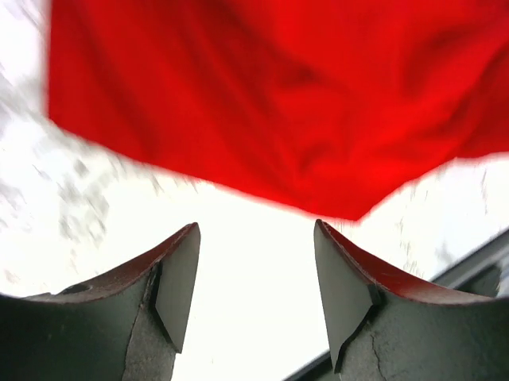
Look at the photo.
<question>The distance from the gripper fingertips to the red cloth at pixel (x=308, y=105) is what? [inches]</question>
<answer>Approximately 5.8 in</answer>
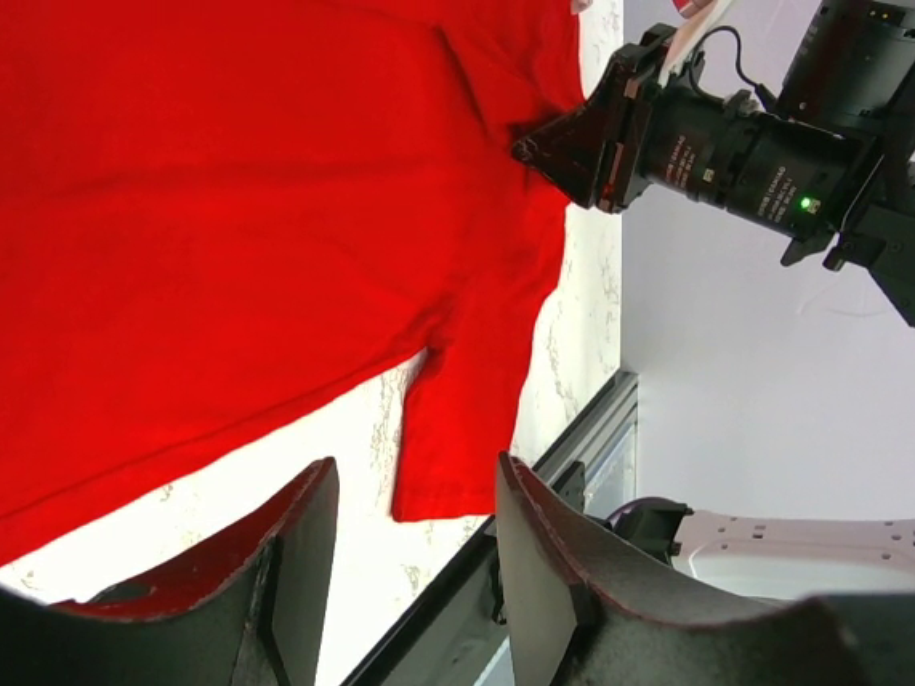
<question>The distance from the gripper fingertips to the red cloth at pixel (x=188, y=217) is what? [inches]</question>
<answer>Approximately 7.1 in</answer>
